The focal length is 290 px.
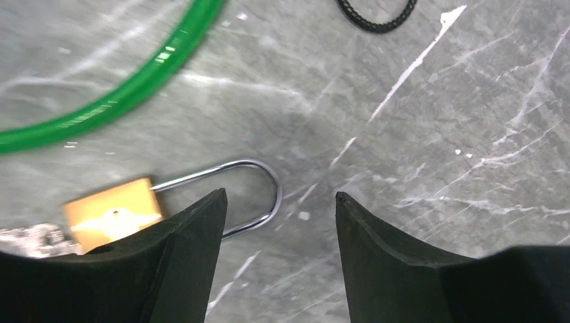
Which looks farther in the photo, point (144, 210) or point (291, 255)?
point (291, 255)

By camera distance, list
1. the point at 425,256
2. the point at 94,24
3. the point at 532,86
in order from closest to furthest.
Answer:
the point at 425,256 < the point at 94,24 < the point at 532,86

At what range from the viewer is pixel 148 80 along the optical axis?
0.507 feet

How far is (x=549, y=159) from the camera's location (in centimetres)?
23.0

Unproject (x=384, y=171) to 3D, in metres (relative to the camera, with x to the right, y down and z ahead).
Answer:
(0.065, 0.008, 0.202)

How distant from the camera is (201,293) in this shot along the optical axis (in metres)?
0.110

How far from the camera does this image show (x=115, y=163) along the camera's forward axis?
16.6 centimetres

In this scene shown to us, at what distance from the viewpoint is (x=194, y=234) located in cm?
10.2

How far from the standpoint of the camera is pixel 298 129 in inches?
7.27

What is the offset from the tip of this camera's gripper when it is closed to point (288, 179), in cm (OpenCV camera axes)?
(0.5, -0.6, 4.0)

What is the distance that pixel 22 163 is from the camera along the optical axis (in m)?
0.156

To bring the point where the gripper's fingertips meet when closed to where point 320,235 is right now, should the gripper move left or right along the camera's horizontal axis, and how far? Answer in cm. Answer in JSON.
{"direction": "right", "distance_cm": 2.7}

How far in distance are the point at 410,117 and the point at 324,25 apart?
0.084 m

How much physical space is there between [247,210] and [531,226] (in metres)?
0.234

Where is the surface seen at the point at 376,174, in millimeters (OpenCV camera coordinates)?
(60, 10, 201)

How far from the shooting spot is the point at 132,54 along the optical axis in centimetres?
15.9

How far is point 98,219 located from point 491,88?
267mm

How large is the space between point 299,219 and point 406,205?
80 millimetres

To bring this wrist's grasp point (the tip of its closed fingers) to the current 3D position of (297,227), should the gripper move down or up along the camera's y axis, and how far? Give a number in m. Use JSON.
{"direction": "down", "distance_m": 0.026}

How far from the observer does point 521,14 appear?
204 mm

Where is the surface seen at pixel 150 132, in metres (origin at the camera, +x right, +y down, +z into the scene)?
(-0.080, -0.016, 0.167)

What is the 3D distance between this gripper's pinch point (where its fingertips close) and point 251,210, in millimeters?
45

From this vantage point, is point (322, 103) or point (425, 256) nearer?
point (425, 256)

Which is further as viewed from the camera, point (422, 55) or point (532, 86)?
point (532, 86)

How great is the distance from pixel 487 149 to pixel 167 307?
0.764 feet

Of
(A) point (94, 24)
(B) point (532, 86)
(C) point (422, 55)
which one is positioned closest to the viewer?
(A) point (94, 24)
